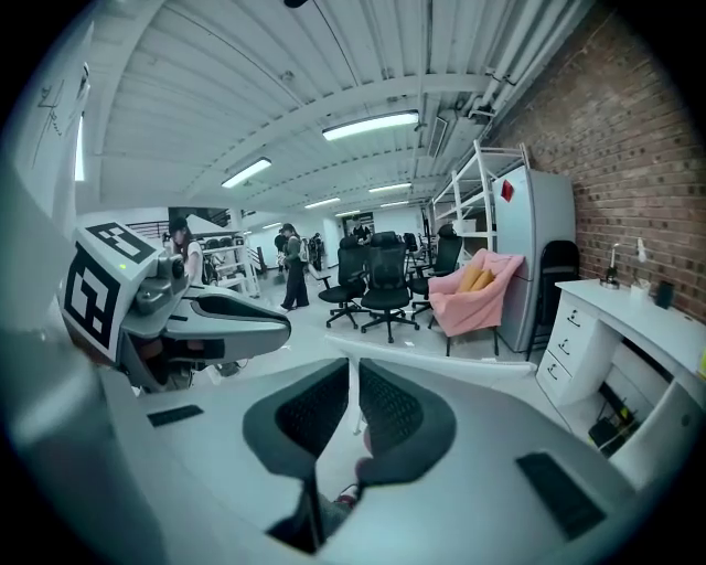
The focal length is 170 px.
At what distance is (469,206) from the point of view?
7.034 feet

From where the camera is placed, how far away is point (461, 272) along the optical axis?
5.100 feet

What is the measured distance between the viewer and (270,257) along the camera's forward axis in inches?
212.79

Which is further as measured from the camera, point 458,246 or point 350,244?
point 350,244

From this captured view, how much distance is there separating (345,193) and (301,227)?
6.034ft

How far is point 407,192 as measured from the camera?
15.503ft

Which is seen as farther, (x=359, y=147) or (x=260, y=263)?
(x=260, y=263)

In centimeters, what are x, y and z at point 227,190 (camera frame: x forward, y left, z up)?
(322.2, 301.3, 211.3)

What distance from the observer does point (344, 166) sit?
11.484 ft

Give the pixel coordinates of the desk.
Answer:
(628, 320)

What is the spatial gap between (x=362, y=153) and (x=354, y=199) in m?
1.87

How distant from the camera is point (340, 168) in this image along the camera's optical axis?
3.58 m

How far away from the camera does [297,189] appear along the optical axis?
4325mm

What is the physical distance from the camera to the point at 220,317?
108 millimetres

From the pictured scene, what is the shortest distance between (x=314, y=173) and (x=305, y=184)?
0.68 meters

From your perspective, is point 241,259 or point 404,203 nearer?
point 241,259

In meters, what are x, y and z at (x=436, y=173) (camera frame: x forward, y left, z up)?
(4.443, -2.633, 3.265)

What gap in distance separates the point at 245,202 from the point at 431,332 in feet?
18.22
